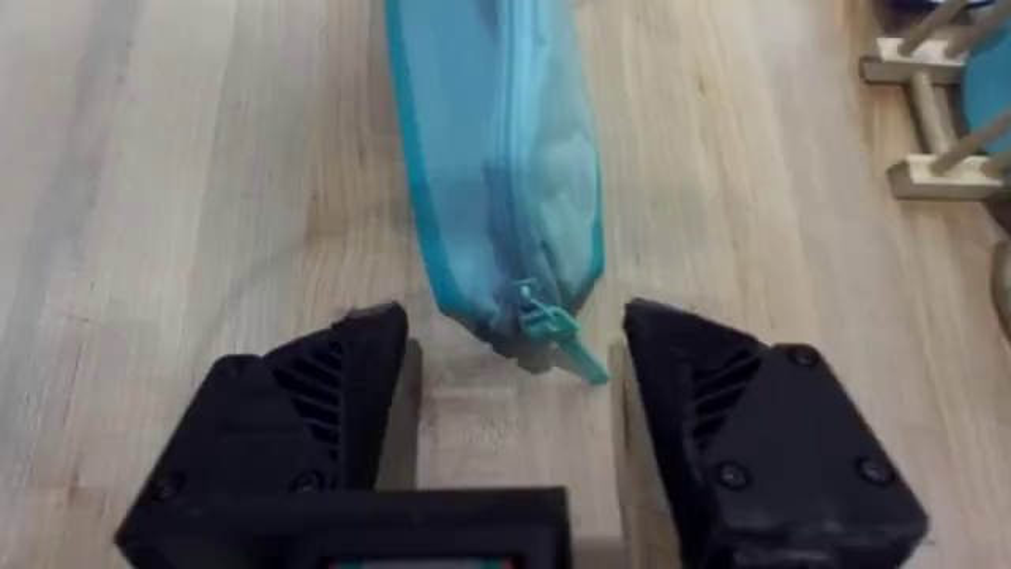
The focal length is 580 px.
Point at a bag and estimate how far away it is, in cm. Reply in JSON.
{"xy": [490, 89], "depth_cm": 21.0}
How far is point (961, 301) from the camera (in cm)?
26.8
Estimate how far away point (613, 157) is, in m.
0.279
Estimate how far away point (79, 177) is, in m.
0.255
